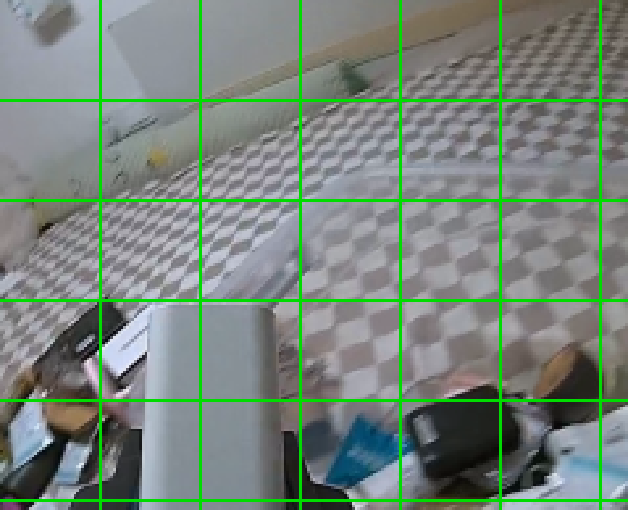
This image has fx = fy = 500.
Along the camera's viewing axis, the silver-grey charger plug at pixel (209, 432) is 8.4 centimetres out.
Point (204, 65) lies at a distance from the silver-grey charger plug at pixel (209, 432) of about 125.4 centimetres.
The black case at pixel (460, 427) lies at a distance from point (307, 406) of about 15.1 centimetres.
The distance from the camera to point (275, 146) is 107.3 centimetres.
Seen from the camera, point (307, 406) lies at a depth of 42.3 centimetres.
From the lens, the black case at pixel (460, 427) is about 31.8 centimetres away.
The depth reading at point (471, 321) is 48.6 centimetres.
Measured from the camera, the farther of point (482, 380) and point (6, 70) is point (6, 70).
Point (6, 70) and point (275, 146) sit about 78.8 centimetres from each other.
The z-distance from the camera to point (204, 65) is 119.9 centimetres.
